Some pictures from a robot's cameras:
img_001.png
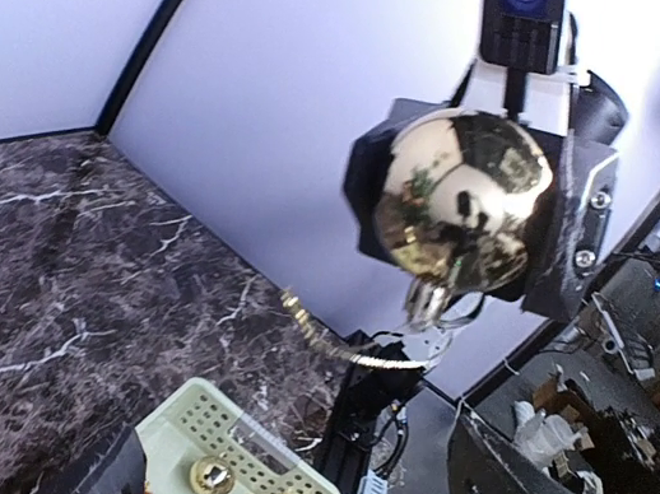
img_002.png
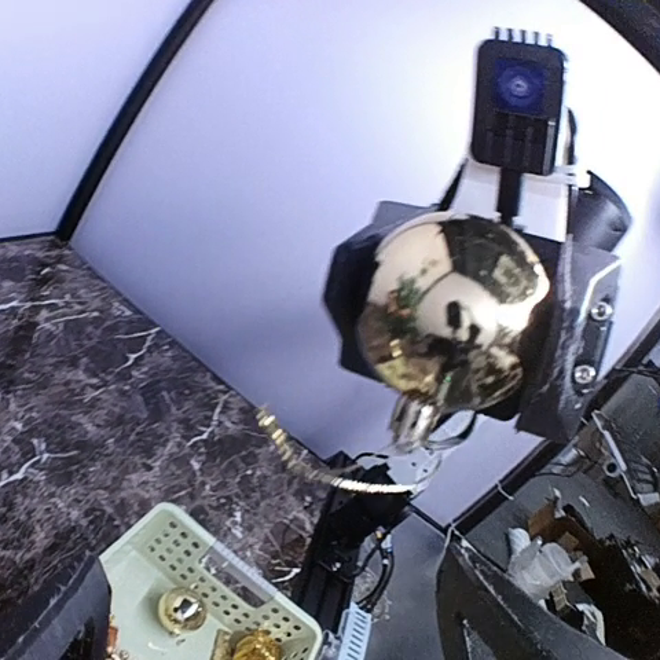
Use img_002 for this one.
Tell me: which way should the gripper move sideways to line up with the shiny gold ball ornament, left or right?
left
